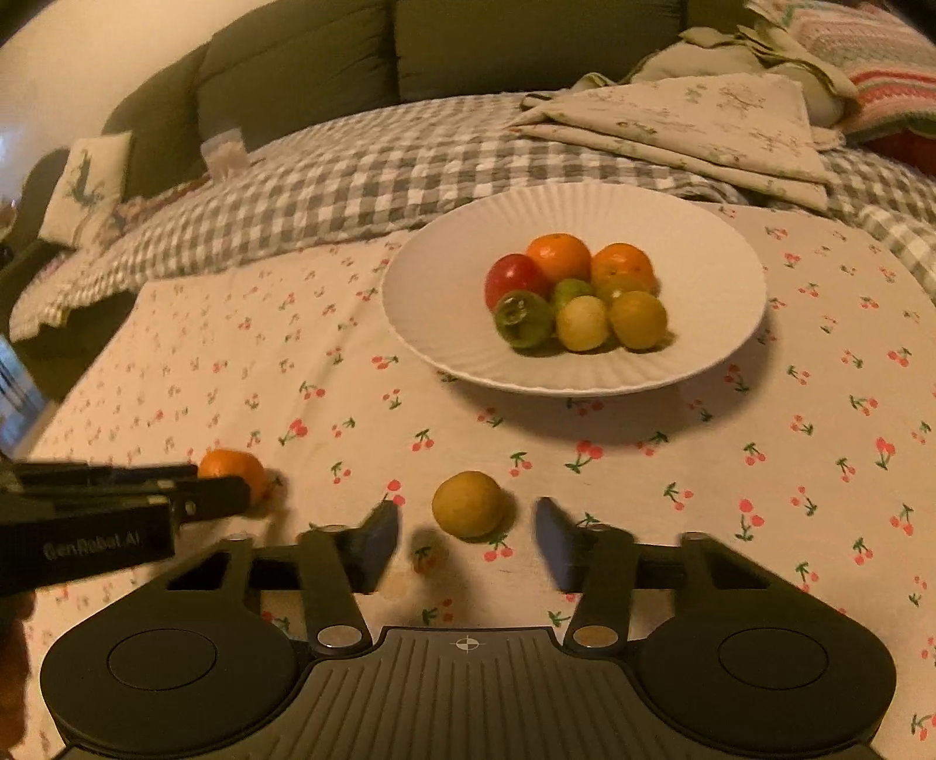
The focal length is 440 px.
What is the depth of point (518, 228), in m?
0.29
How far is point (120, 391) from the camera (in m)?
0.32
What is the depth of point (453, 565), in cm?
16.3
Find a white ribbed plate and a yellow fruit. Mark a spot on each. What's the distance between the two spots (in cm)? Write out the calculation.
White ribbed plate: at (444, 304), depth ≈ 24.4 cm
Yellow fruit: at (469, 504), depth ≈ 15.9 cm
Difference in the image plane ≈ 9.5 cm
Depth difference = 24.4 - 15.9 = 8.5 cm
Straight-line distance = sqrt(difference in the image plane^2 + depth difference^2) = sqrt(9.5^2 + 8.5^2) = 12.7 cm
